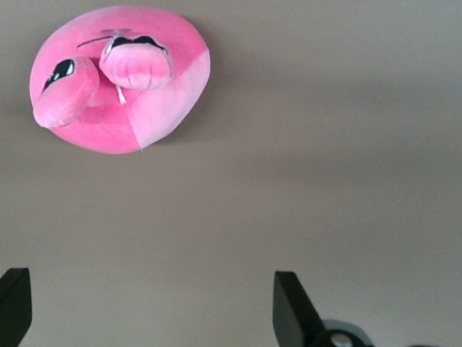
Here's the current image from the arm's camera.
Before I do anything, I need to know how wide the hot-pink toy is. Approx. 7 inches
